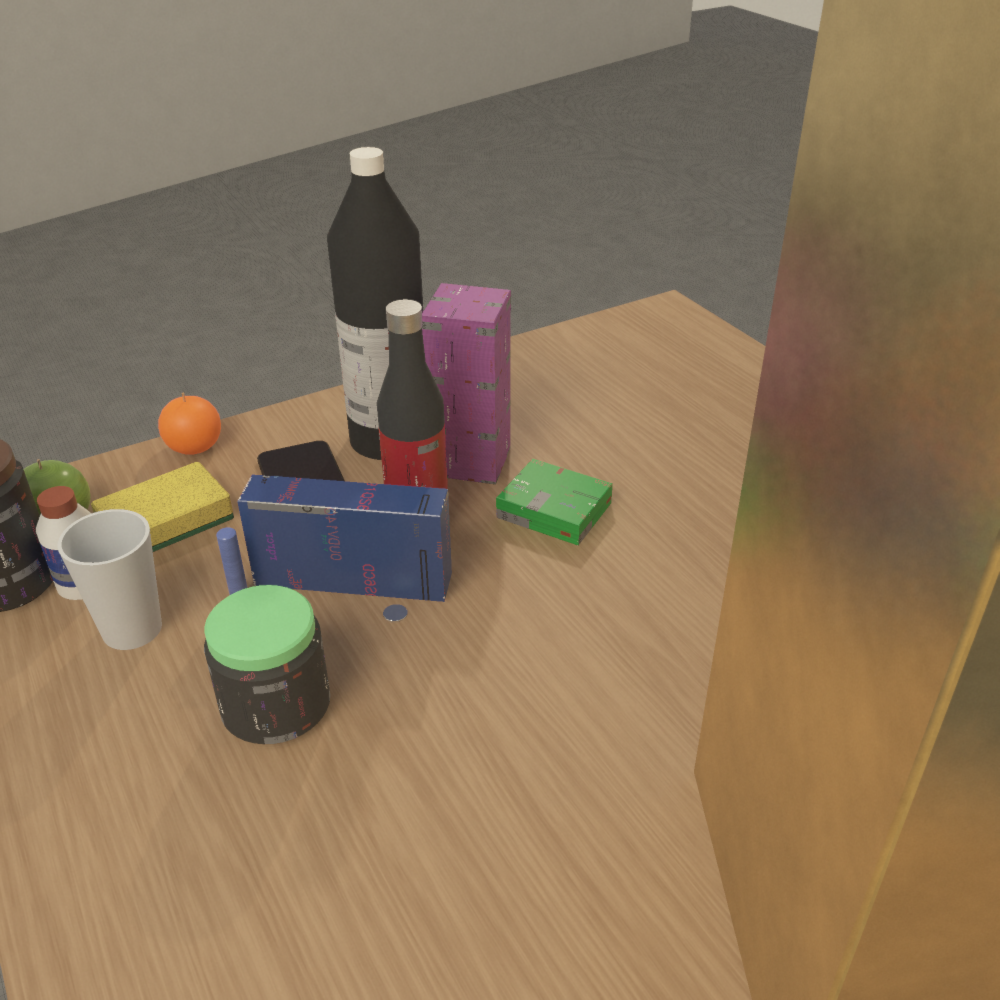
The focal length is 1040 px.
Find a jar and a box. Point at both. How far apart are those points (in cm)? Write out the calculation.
Jar: pixel (267, 664), depth ≈ 74.8 cm
Box: pixel (472, 376), depth ≈ 99.3 cm
Difference across the image ≈ 27.5 cm
Depth difference = 99.3 - 74.8 = 24.5 cm
Total distance = √(difference across the image² + depth difference²) = √(27.5² + 24.5²) = 36.8 cm
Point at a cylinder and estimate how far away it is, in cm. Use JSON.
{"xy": [231, 560], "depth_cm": 89.4}
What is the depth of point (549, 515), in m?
0.98
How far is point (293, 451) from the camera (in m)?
1.10
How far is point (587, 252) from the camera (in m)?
3.55
